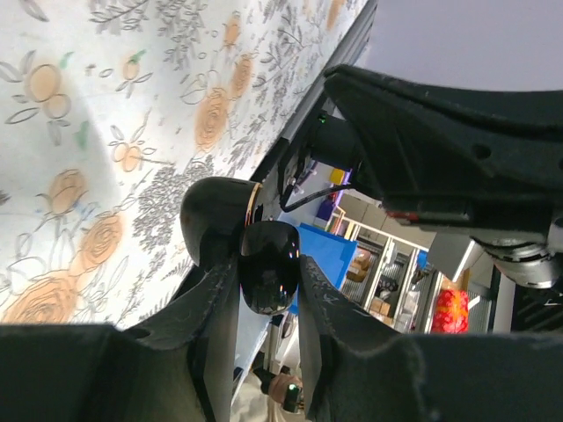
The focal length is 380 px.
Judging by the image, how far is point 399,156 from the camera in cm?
19.7

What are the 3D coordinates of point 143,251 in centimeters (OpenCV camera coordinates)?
(-8.2, 2.4, 22.3)

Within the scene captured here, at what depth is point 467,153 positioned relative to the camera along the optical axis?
0.565 ft

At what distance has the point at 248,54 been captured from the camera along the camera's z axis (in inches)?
10.25

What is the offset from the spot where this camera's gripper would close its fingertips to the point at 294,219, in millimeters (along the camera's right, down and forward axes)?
(27, -6, 503)

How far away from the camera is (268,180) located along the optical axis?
41.5cm

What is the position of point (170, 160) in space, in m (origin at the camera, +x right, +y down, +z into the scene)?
(-0.064, -0.029, 0.214)

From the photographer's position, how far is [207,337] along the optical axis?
0.071 m

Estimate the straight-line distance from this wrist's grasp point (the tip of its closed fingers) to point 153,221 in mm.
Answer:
101

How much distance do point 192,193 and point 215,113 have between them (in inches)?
4.78

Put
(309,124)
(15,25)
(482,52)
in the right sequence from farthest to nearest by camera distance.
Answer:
(482,52)
(309,124)
(15,25)

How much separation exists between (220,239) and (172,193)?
109 millimetres

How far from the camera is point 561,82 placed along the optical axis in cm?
63.8

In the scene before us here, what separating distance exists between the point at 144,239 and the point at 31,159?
0.098 metres

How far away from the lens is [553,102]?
0.573 ft

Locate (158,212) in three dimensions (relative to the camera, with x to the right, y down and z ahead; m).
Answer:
(-0.073, 0.001, 0.223)

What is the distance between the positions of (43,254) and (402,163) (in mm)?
172

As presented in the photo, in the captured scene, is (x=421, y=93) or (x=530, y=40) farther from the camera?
(x=530, y=40)

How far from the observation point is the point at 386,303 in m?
4.170

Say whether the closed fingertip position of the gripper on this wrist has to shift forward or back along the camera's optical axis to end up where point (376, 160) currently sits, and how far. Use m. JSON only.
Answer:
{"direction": "forward", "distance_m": 0.057}

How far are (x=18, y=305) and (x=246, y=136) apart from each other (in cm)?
20.7

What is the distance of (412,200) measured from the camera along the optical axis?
21.1cm

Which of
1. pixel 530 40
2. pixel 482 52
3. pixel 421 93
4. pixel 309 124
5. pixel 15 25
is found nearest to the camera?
pixel 15 25

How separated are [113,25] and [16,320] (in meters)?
0.122

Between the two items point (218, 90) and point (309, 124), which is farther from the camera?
point (309, 124)

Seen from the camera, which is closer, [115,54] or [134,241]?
[115,54]

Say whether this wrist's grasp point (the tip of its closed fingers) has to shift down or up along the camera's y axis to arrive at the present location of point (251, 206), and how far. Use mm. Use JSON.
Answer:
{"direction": "up", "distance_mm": 22}
